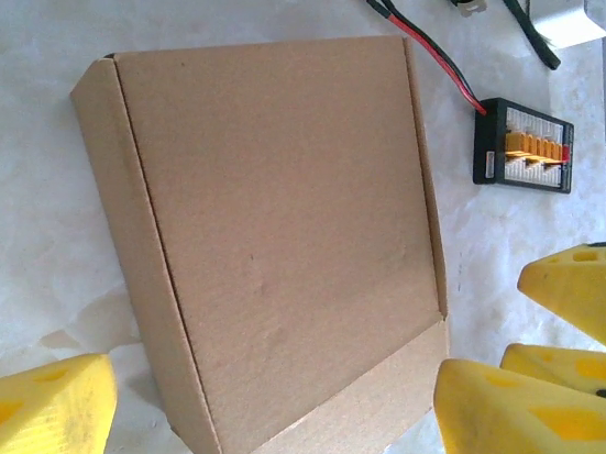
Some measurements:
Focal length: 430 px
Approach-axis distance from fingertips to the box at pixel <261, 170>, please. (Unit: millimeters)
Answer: 87 millimetres
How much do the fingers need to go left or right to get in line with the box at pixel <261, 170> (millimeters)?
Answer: Left by 6 millimetres
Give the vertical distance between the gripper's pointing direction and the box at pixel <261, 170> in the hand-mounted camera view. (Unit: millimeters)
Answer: Up by 17 millimetres
